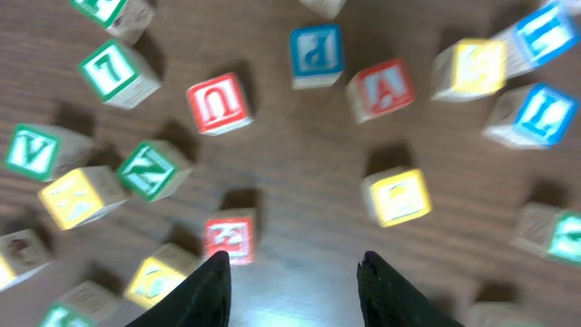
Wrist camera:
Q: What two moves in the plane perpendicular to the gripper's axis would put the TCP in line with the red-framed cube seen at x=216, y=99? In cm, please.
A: 4.7 cm left; 2.7 cm up
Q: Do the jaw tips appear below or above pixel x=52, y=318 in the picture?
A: above
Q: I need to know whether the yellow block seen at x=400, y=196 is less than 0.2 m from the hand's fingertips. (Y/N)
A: Y
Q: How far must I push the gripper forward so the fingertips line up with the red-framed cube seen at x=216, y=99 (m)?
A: 0.112 m
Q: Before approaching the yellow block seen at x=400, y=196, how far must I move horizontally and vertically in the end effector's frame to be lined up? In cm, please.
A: 6.9 cm right; 2.8 cm down
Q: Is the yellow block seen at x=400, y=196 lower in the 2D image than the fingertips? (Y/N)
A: N
